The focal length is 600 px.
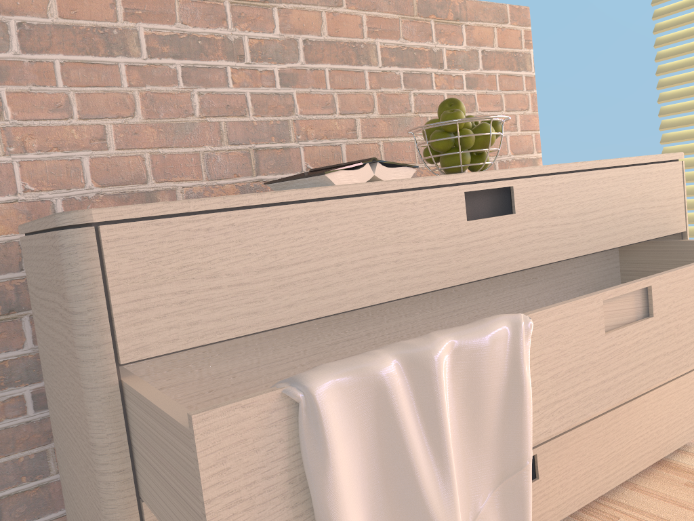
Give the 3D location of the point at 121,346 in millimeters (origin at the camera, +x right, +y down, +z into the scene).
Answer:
(-229, 88, 612)

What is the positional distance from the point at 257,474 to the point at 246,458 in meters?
0.02

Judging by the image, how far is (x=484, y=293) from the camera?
1.10 metres

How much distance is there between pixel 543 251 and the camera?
97 cm

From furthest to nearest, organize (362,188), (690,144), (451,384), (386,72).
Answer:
(690,144) → (386,72) → (362,188) → (451,384)

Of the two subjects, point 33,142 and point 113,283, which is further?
point 33,142

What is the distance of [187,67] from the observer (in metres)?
1.11

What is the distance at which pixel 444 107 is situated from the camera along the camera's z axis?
117 cm

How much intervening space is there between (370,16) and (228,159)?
48 cm

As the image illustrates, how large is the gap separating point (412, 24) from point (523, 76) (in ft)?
1.29

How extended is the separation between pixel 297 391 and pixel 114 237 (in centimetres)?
27

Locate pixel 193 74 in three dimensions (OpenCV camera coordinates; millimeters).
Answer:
(-285, -345, 1115)

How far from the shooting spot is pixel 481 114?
5.03 feet

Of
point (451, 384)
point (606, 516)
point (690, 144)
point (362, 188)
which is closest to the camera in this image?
point (451, 384)

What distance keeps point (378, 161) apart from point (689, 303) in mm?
481

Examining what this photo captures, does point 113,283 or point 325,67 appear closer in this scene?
point 113,283

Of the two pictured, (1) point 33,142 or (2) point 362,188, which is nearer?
(2) point 362,188

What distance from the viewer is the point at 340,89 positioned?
130cm

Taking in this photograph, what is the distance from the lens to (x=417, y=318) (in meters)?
1.01

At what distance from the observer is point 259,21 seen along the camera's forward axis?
3.89ft

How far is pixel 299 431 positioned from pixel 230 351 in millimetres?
370

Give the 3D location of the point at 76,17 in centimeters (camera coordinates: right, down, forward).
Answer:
(-45, -40, 100)

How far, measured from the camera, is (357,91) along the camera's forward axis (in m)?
1.32
